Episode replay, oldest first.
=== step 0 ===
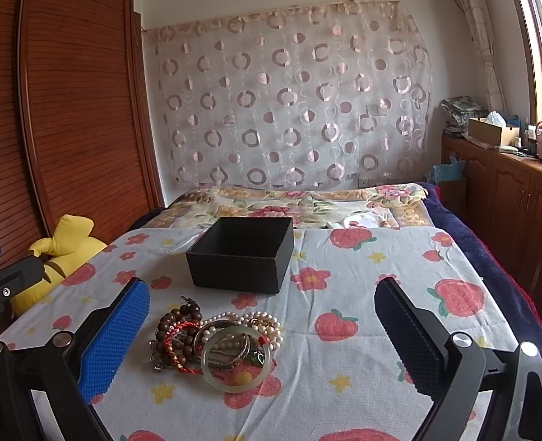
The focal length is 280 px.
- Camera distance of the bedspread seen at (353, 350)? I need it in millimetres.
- 257 mm
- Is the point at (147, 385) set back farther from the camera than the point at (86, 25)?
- no
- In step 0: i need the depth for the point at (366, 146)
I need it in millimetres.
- 2069 mm
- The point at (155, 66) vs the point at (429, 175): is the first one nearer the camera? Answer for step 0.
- no
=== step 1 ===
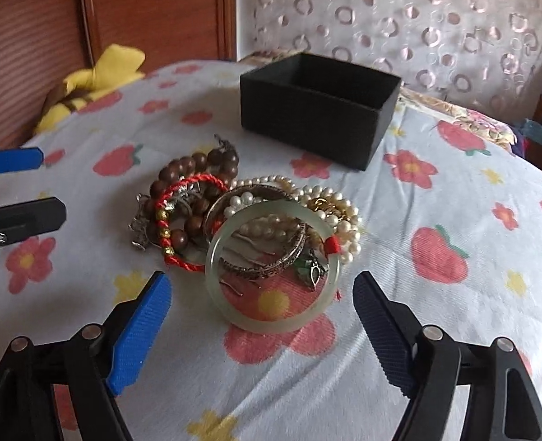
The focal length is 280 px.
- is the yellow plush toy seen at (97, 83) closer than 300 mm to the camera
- no
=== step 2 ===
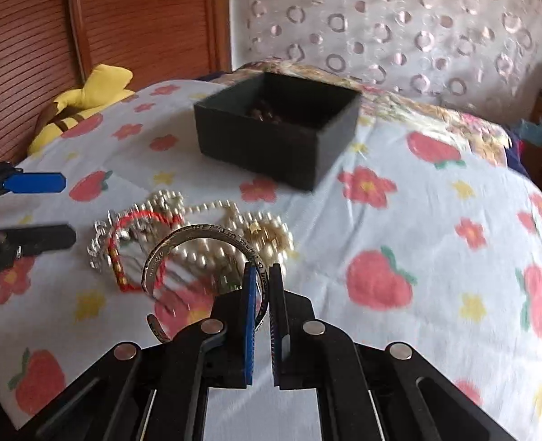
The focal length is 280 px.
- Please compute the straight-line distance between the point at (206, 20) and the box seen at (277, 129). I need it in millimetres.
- 1262 mm
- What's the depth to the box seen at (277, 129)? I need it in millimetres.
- 205 mm
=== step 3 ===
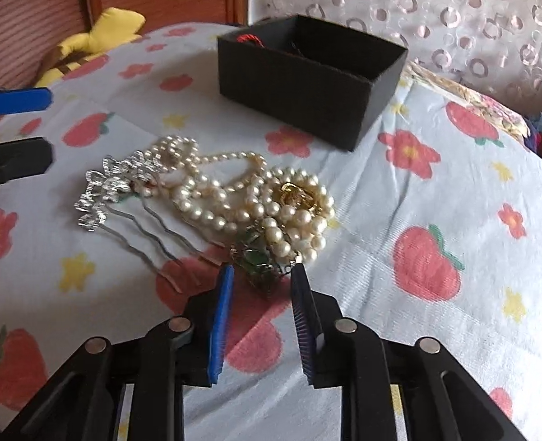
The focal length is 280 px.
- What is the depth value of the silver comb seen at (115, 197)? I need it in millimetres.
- 153 mm
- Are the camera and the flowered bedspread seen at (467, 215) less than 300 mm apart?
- yes
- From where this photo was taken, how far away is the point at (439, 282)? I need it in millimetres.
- 133 mm
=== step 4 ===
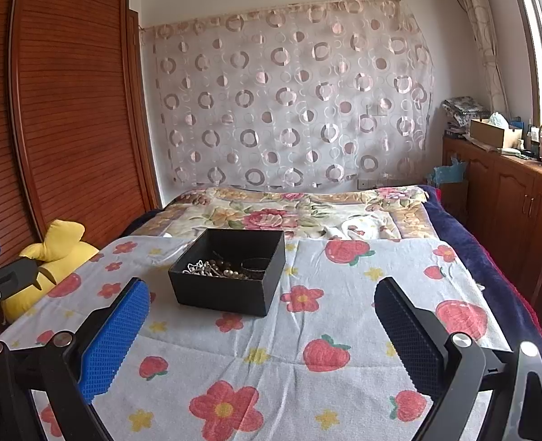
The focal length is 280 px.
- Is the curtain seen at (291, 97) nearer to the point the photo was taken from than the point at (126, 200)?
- no
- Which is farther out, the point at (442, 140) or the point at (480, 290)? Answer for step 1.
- the point at (442, 140)
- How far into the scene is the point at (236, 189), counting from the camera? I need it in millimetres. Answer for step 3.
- 162 mm
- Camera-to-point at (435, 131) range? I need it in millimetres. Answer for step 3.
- 220 mm
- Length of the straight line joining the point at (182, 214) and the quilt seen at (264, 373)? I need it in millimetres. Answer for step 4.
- 1153 mm
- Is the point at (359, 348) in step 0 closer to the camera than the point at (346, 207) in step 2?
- no
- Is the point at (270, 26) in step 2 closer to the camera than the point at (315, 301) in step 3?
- no
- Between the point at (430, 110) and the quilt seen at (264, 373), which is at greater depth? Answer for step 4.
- the point at (430, 110)
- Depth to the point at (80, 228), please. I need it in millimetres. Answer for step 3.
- 140 mm
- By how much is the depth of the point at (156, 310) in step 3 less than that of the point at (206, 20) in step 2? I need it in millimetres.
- 933 mm
